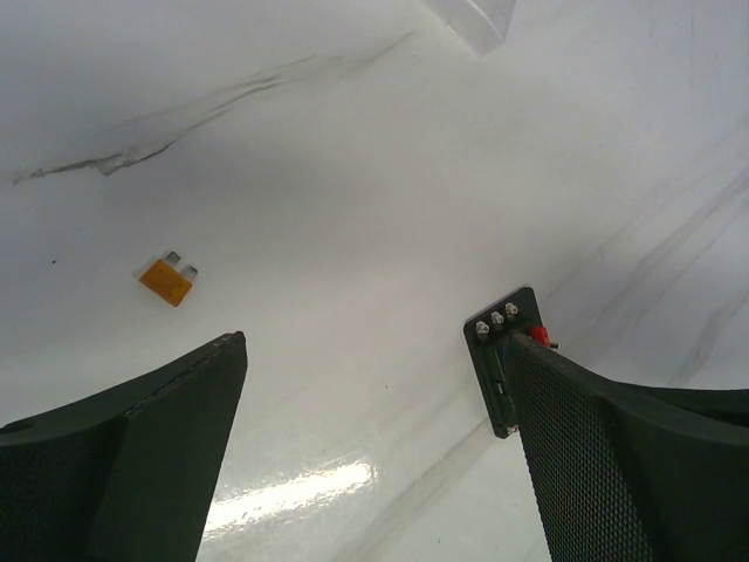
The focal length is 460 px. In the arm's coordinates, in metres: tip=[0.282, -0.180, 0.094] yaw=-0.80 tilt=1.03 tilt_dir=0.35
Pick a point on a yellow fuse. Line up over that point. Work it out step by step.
Yellow fuse: pixel (170, 283)
Spot straight below the gripper: (259, 323)
Error right in the image ≈ -0.041 m
Error up in the image ≈ 0.019 m
Image right, in the arm's axes = (cos(yaw), sin(yaw)) = (cos(-0.80), sin(-0.80)) = (0.697, -0.717)
Image up, in the arm's axes = (-sin(yaw), cos(yaw)) = (0.717, 0.697)
Move = error right × image right + error up × image up = -0.041 × (0.697, -0.717) + 0.019 × (0.717, 0.697) = (-0.015, 0.043) m
New position = tip + move = (0.282, -0.180) + (-0.015, 0.043) = (0.267, -0.137) m
Length of the move = √((-0.015)² + 0.043²) = 0.046 m
Lined up before moving (within 0.02 m)? 0.046 ≥ 0.02, so no
